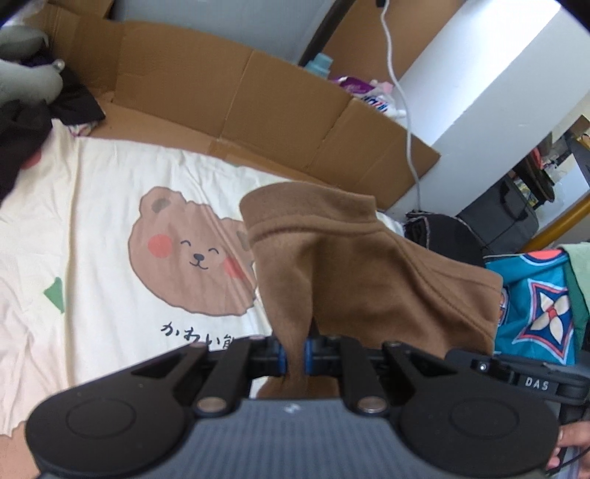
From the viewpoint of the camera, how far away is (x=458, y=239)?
1.748 feet

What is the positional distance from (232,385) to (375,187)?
0.613 m

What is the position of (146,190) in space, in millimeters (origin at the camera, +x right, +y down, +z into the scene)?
(-235, -109, 381)

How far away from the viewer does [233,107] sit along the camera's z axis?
489 mm

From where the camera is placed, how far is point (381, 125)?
0.471 m

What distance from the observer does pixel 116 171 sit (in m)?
0.368

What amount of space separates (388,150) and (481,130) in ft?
0.753

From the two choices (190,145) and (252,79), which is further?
(190,145)

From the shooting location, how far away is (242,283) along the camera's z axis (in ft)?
1.257

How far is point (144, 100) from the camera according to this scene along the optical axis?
1.535 feet

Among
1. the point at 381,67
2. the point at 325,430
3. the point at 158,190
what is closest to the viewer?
the point at 325,430

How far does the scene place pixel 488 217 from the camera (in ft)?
2.580

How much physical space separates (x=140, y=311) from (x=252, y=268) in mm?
176

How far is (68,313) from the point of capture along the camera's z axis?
0.801 feet

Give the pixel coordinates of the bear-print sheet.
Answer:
(110, 191)

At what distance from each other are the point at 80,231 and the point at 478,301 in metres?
0.475

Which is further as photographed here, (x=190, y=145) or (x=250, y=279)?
(x=190, y=145)

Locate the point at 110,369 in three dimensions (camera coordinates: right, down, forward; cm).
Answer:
(-21.4, 13.0, 24.5)
